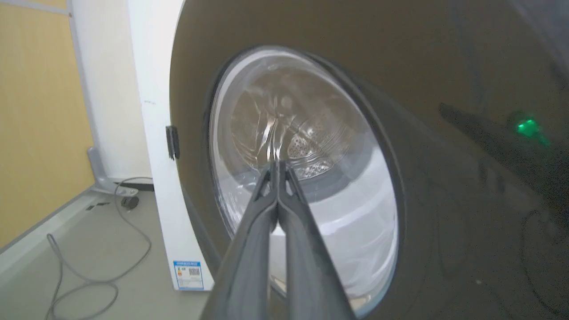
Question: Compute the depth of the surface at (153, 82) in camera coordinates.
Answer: Approximately 14.7 inches.

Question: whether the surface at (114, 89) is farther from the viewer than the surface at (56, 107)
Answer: yes

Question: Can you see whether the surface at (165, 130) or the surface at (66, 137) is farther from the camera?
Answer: That would be the surface at (66, 137).

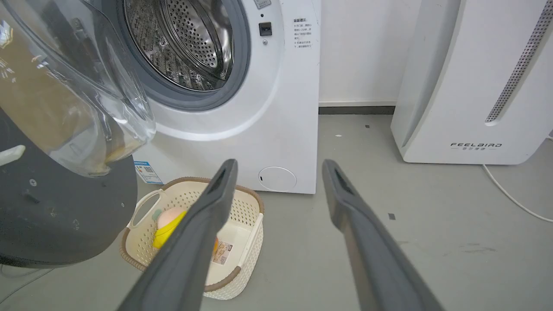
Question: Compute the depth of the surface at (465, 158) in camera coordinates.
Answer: Approximately 26.1 inches.

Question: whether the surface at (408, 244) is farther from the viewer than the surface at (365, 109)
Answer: no

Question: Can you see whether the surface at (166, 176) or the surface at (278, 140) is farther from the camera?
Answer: That would be the surface at (166, 176).

